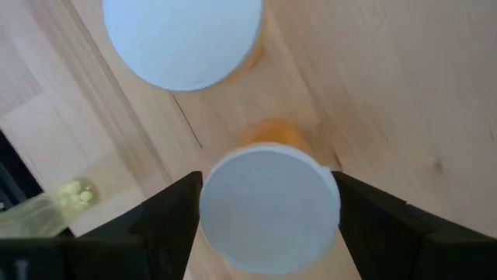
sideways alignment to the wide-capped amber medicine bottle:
Left: 0.004 m
